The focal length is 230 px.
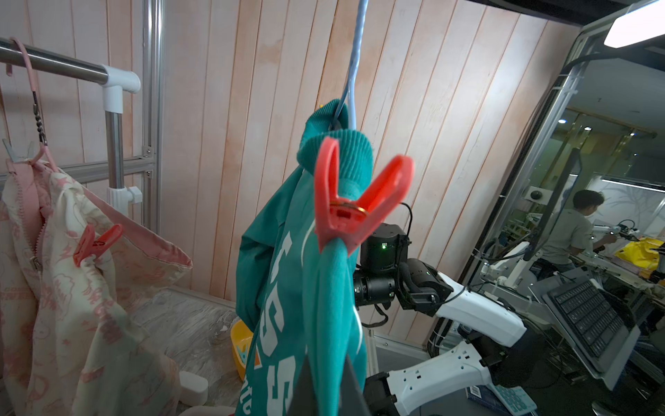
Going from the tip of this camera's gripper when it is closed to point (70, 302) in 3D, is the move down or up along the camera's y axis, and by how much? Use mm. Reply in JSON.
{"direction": "down", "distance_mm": 24}

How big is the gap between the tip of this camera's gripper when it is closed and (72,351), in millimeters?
270

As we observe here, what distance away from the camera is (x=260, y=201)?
73.8 cm

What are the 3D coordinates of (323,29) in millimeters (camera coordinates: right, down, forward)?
(-8, -442, 599)

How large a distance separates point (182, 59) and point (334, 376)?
2.657ft

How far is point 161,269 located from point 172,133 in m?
0.45

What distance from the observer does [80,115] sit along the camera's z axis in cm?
50.7

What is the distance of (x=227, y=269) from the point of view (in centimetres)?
81.0

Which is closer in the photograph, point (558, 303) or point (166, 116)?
point (558, 303)

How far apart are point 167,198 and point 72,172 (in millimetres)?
246

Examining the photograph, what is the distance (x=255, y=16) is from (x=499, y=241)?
869 millimetres

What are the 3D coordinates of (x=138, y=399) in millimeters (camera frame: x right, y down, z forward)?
(-200, 185, 247)

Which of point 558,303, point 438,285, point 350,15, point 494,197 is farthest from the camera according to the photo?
point 494,197

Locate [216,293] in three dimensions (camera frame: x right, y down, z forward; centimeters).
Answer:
(-39.7, 27.1, 83.8)

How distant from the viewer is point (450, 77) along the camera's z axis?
60.0 cm

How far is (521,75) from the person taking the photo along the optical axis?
0.58 meters

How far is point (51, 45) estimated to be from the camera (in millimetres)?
432

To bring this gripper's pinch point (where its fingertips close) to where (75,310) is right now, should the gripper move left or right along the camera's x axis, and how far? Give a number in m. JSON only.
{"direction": "left", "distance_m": 0.220}

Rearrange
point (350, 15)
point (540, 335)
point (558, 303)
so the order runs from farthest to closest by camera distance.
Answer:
point (350, 15) → point (558, 303) → point (540, 335)

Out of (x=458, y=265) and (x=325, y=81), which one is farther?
(x=458, y=265)

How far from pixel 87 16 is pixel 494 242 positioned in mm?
1083

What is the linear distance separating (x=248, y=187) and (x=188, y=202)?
203 mm

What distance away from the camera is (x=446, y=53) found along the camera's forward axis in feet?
1.93

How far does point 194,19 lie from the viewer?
601 mm

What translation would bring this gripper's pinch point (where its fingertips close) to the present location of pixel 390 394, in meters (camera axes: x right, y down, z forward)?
(0.131, 0.297, 0.381)

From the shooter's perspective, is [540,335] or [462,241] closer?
[540,335]

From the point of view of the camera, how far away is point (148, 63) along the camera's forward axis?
603 millimetres
